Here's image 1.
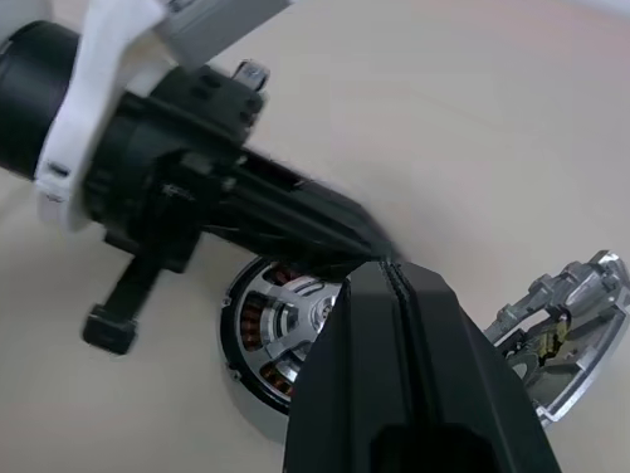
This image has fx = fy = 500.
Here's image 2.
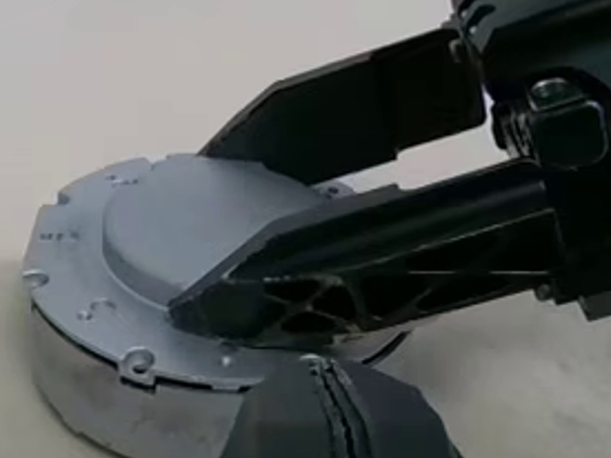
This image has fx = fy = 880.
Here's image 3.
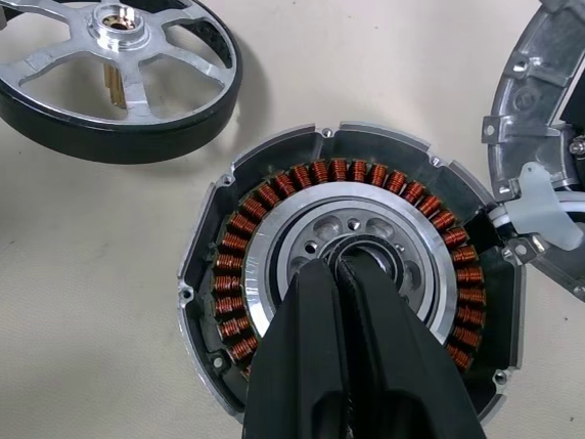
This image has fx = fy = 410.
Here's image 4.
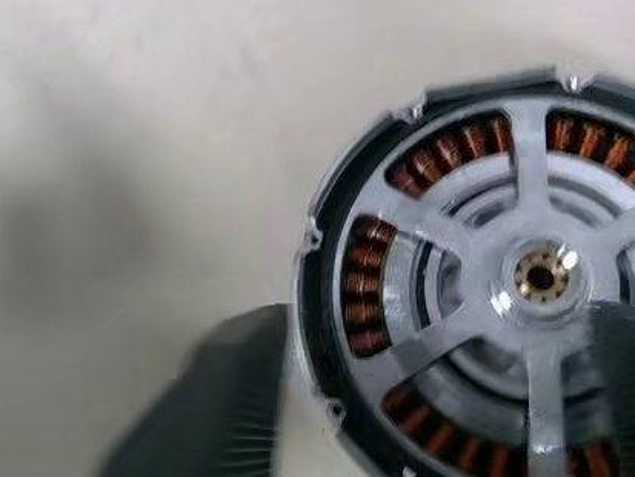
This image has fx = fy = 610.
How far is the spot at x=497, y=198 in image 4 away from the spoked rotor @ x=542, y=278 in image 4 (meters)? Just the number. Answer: 0.019
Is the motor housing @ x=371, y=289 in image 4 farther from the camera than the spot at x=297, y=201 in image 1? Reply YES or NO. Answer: NO
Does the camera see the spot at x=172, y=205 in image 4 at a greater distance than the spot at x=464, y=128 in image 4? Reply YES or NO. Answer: YES
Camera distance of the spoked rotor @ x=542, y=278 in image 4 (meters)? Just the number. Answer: 0.114
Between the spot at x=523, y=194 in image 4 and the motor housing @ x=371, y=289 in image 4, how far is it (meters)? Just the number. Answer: 0.036
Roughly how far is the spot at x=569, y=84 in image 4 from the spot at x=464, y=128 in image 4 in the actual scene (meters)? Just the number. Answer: 0.023
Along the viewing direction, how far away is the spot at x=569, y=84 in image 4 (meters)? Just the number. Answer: 0.122
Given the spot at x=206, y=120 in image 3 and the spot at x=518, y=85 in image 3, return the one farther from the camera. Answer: spot at x=206, y=120 in image 3
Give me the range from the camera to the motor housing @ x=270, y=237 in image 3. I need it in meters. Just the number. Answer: 0.112
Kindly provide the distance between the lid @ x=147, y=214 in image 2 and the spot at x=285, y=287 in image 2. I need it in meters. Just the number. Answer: 0.055
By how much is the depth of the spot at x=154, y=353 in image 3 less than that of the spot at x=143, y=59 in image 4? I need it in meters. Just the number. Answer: 0.064
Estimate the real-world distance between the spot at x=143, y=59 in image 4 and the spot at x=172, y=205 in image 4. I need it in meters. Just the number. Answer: 0.047
